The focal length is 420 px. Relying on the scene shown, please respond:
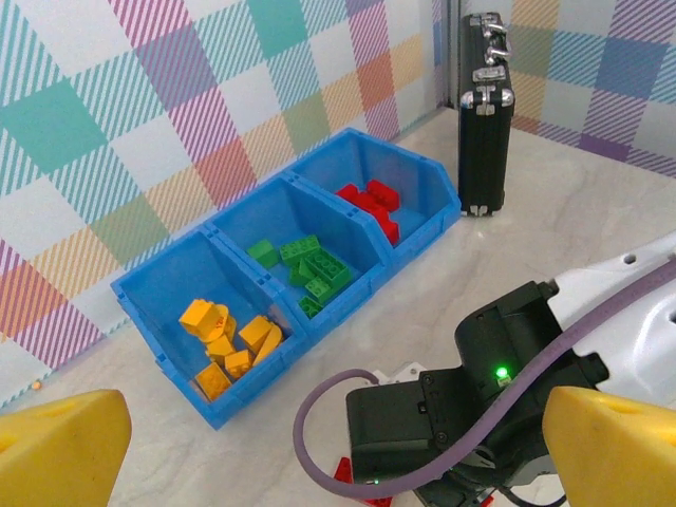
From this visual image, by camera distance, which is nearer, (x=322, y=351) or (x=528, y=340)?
(x=528, y=340)

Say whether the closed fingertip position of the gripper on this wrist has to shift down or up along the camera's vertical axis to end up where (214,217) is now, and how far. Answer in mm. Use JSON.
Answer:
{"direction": "up", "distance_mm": 92}

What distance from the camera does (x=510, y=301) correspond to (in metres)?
0.224

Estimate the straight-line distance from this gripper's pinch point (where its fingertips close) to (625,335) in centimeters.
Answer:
15.4

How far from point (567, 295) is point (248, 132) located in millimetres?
584

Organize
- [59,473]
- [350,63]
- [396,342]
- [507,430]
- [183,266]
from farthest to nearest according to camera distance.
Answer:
[350,63] > [183,266] > [396,342] > [507,430] > [59,473]

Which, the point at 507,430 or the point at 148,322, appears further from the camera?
the point at 148,322

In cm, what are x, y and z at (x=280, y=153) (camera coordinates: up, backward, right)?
(18.1, -74.2, -9.2)

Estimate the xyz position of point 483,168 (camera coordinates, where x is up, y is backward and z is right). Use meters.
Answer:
(0.123, -0.590, 0.215)

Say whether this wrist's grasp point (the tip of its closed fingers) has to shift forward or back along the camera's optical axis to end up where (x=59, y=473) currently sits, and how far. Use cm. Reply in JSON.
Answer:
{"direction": "back", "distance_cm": 2.2}

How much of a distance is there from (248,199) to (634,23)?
0.652 metres

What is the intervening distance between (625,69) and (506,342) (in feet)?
2.284

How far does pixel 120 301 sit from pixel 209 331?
4.76 inches

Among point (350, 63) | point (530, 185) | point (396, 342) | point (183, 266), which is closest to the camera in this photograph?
point (396, 342)

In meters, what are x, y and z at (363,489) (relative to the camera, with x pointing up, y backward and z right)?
(-0.128, -0.224, 0.017)

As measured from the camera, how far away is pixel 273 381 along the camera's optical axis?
1.697 feet

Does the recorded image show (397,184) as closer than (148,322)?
No

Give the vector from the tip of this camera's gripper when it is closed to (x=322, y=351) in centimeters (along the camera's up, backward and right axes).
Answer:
(-9.4, -46.6, -1.3)

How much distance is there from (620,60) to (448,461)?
755 mm

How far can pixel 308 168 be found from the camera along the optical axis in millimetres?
692

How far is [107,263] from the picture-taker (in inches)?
24.69

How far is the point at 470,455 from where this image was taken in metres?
0.232

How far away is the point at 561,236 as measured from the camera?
61.2cm

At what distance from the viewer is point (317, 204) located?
24.20 inches

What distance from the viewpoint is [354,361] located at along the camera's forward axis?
21.19 inches

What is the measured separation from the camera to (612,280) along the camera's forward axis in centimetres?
19.5

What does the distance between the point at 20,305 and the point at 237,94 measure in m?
0.436
